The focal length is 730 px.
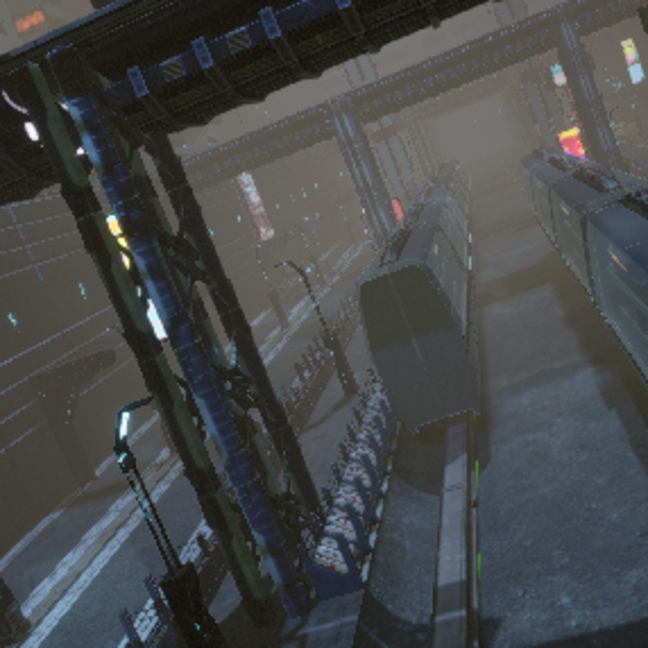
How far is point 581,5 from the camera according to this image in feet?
122

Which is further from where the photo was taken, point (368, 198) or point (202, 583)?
point (368, 198)

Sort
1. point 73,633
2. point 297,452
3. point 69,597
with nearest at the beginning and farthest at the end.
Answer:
point 297,452, point 73,633, point 69,597

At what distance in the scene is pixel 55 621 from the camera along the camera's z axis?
20198 mm

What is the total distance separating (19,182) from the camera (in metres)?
14.8

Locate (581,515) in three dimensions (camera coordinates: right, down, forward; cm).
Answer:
(588, 422, 1662)

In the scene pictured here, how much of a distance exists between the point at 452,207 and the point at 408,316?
80.2ft

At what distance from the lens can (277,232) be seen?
66.7 m

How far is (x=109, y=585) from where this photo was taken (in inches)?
823

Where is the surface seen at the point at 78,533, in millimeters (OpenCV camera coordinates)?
(-8113, 6805, 25935)

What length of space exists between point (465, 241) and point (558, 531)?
72.8 ft

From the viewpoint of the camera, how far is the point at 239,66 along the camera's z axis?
1315cm

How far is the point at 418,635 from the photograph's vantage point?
49.0ft

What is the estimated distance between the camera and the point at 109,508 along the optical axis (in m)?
27.1

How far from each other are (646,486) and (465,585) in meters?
5.09

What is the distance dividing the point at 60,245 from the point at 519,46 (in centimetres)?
2637

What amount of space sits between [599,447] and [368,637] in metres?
8.29

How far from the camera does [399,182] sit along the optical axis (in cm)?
6494

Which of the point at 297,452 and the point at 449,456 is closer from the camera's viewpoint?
the point at 297,452

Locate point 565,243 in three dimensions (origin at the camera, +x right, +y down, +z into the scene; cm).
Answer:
(912, -314, 2644)

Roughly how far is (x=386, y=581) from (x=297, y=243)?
183 feet

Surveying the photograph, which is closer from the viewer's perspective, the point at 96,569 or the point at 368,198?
the point at 96,569

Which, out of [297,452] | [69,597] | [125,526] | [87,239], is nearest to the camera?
[87,239]
